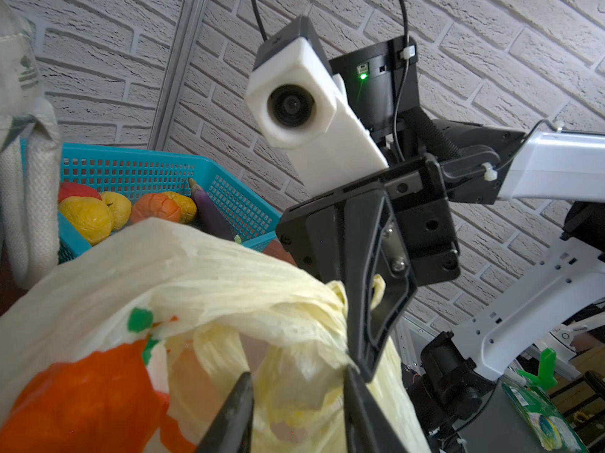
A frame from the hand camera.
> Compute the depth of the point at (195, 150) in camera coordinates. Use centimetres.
Roughly 71.8 cm.
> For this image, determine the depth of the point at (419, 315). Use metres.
Roughly 0.723 m.
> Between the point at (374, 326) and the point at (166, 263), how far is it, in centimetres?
Roughly 8.9 cm.
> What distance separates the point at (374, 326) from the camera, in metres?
Roughly 0.114 m.
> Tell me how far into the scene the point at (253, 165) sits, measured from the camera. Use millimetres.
Roughly 695 mm.
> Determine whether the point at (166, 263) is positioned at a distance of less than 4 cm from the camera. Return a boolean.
False
